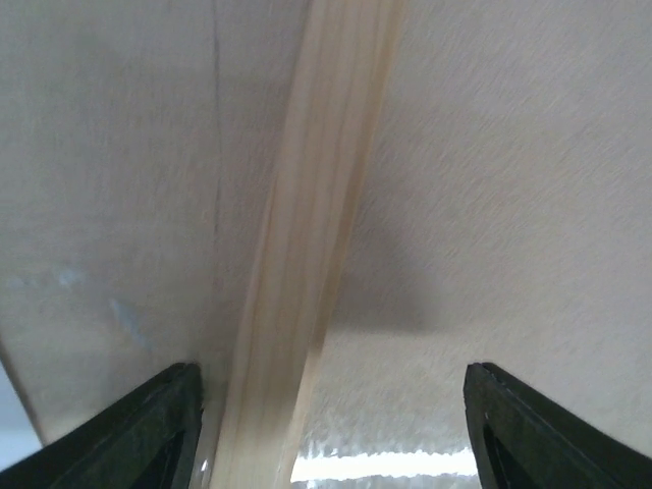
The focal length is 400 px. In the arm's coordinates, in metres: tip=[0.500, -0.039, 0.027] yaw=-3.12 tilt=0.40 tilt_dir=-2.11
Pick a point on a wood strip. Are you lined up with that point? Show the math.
Wood strip: pixel (349, 36)
Where the gripper would land: (324, 369)
Gap right in the image ≈ 0.007 m
Gap up in the image ≈ 0.084 m
Image right, in the arm's axes = (cos(yaw), sin(yaw)) = (cos(-3.12), sin(-3.12)) = (-1.000, -0.022)
Image up, in the arm's axes = (-sin(yaw), cos(yaw)) = (0.022, -1.000)
Move = gap right × image right + gap up × image up = 0.007 × (-1.000, -0.022) + 0.084 × (0.022, -1.000) = (-0.005, -0.084) m
Goal = tip + move = (0.500, -0.039) + (-0.005, -0.084) = (0.495, -0.123) m
Distance to move = √((-0.005)² + (-0.084)²) = 0.084 m
Lined up (within 0.02 m)? 0.084 ≥ 0.02, so no
